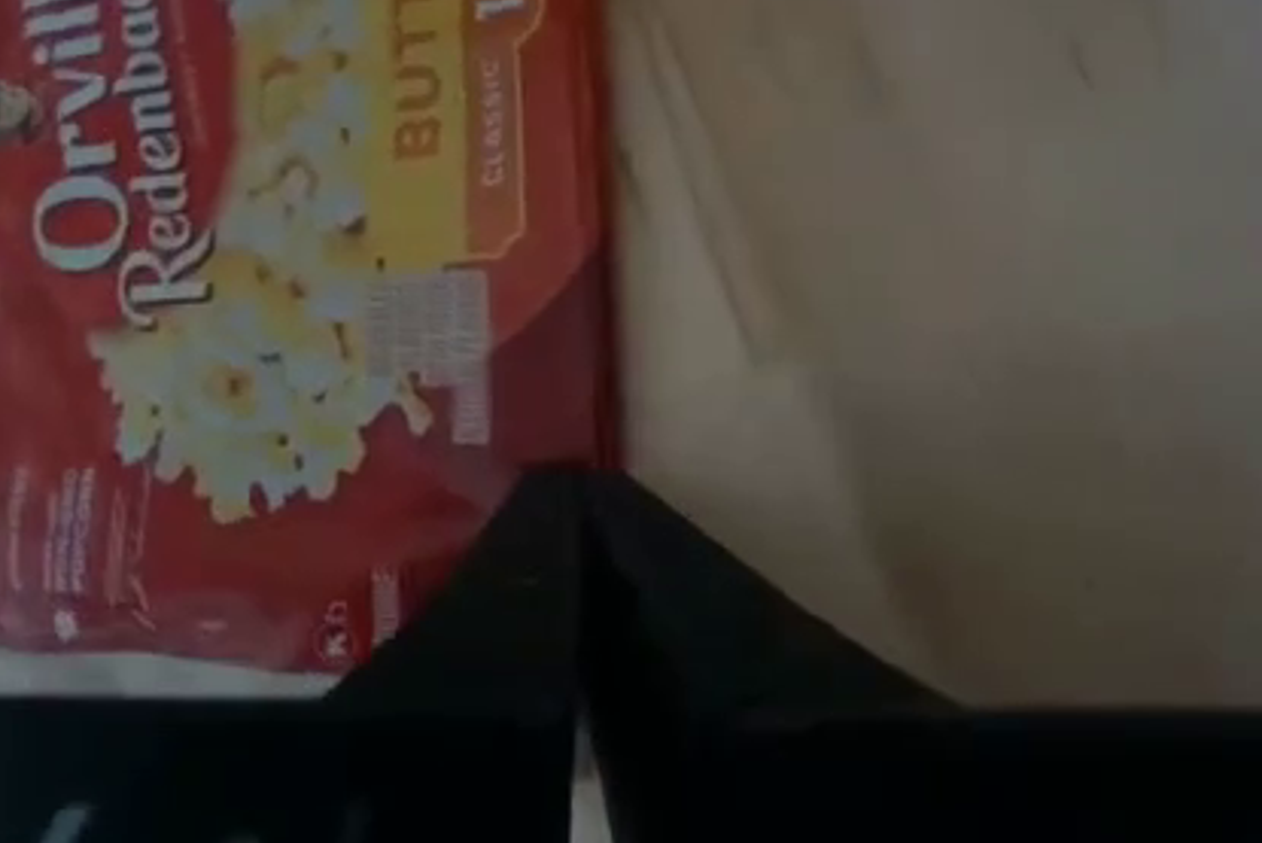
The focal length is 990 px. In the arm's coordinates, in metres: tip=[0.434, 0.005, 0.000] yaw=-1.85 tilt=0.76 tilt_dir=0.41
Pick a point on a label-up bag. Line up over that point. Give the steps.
Label-up bag: pixel (539, 409)
Going straight down, the gripper lands at: (611, 518)
Error right in the picture ~ -0.006 m
Error up in the picture ~ 0.012 m
Picture right, in the arm's axes = (cos(yaw), sin(yaw)) = (cos(-1.85), sin(-1.85)) = (-0.276, -0.961)
Picture up, in the arm's axes = (-sin(yaw), cos(yaw)) = (0.961, -0.276)
Move = error right * picture right + error up * picture up = -0.006 * (-0.276, -0.961) + 0.012 * (0.961, -0.276) = (0.013, 0.002) m
New position = tip + move = (0.434, 0.005) + (0.013, 0.002) = (0.447, 0.007) m
Length of the move = sqrt(0.013**2 + 0.002**2) = 0.013 m
Already lined up (within 0.02 m)? 0.013 < 0.02, so yes
